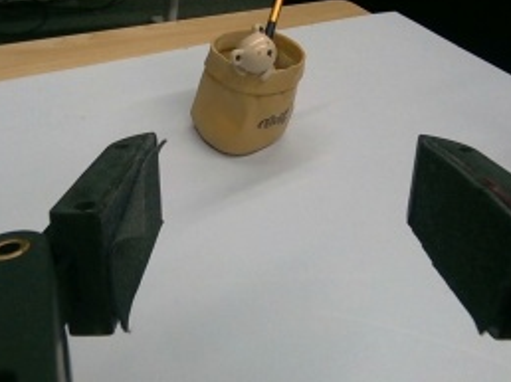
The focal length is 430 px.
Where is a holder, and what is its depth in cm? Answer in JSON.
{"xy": [248, 92], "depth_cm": 31.2}
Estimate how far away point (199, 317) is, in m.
0.24
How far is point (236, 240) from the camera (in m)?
0.29
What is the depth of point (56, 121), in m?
0.34
